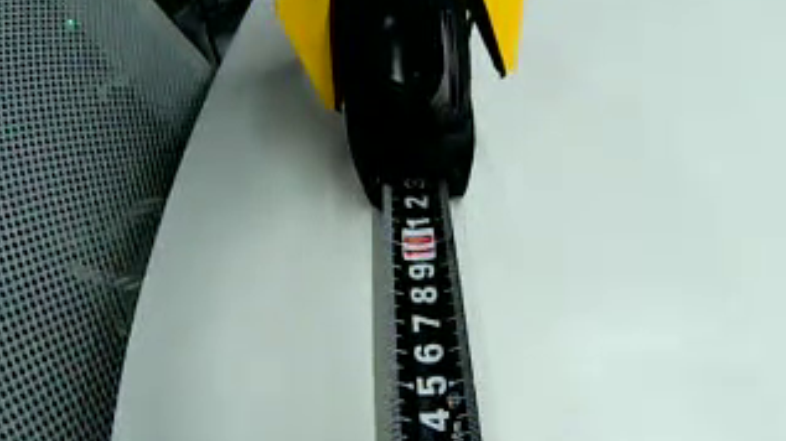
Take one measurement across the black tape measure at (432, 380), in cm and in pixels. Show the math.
True size ≈ 2.2 cm
Endpoints: (389, 384), (468, 377)
Size in pixels = √((468 − 389)² + (384 − 377)²) = 79 px
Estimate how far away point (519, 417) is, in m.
0.14
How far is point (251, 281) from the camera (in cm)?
17.3
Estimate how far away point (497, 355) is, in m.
0.16
